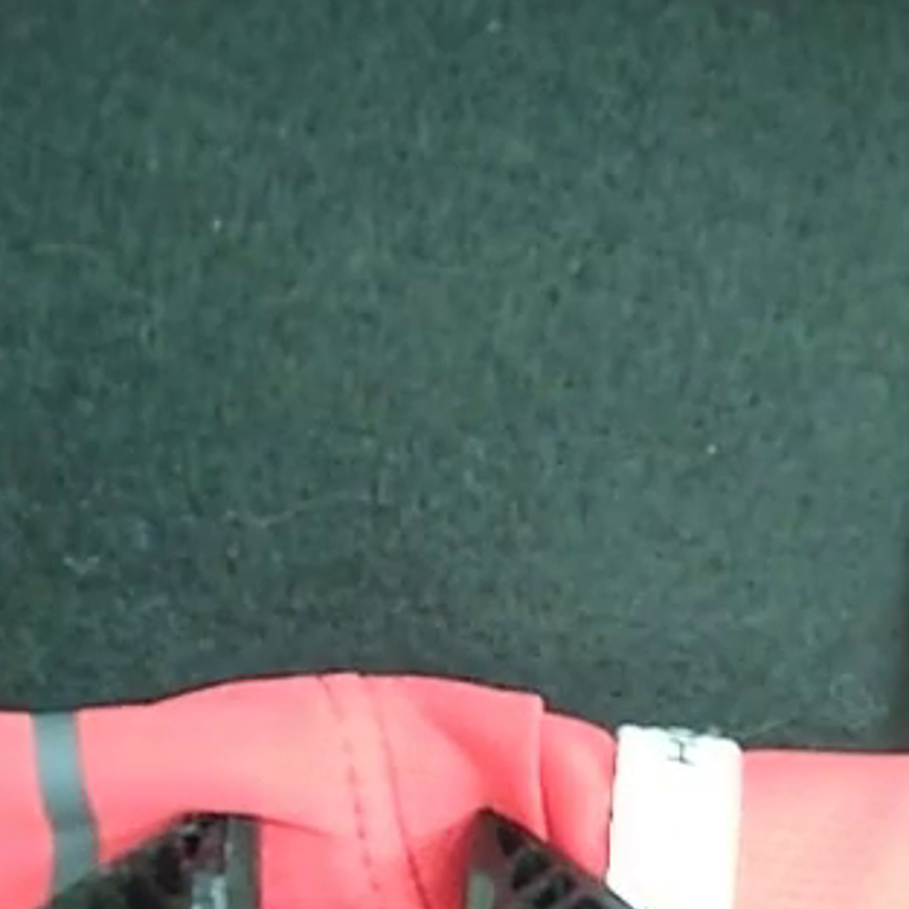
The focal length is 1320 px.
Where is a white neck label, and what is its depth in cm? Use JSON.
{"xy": [675, 829], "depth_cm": 12.1}
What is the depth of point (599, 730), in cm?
12.7
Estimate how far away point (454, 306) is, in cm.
12.5
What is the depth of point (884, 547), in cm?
12.9
